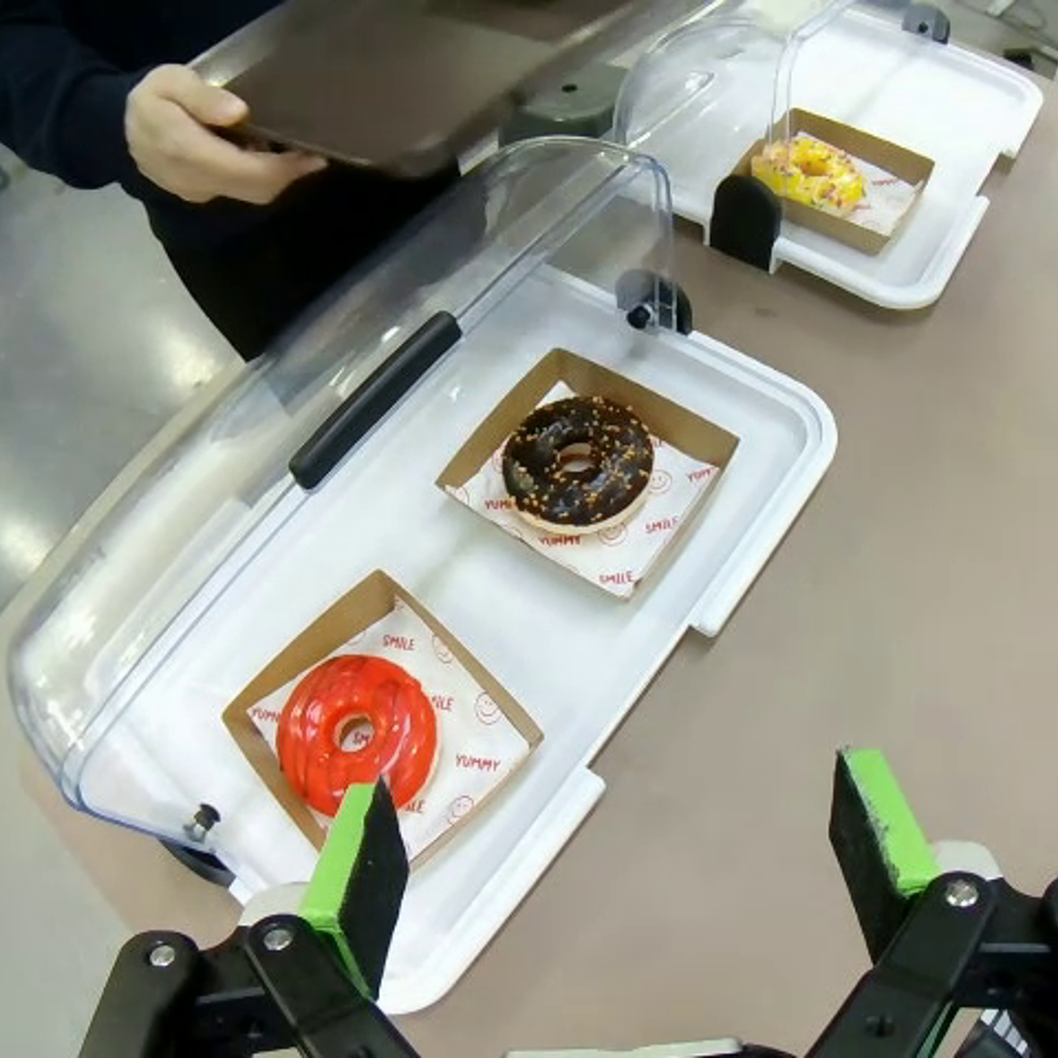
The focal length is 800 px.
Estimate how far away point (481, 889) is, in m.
0.39
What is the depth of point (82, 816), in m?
0.43
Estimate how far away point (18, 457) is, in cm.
172.5
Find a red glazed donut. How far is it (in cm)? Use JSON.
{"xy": [349, 688], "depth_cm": 42.2}
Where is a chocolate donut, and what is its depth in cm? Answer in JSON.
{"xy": [560, 497], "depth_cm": 47.3}
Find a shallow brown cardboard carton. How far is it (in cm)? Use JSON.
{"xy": [373, 596], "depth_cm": 45.5}
